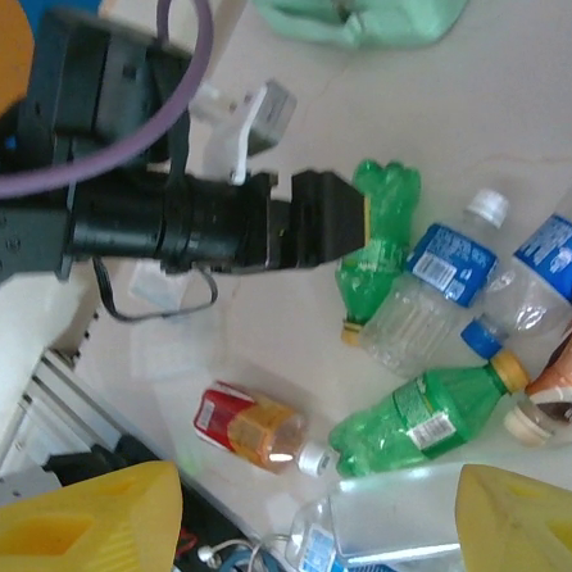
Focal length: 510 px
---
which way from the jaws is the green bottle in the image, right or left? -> Right
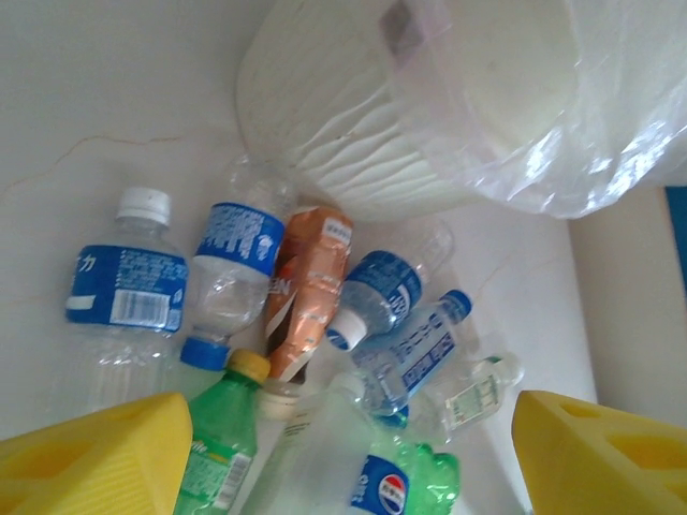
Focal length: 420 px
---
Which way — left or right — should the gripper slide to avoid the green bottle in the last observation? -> Right
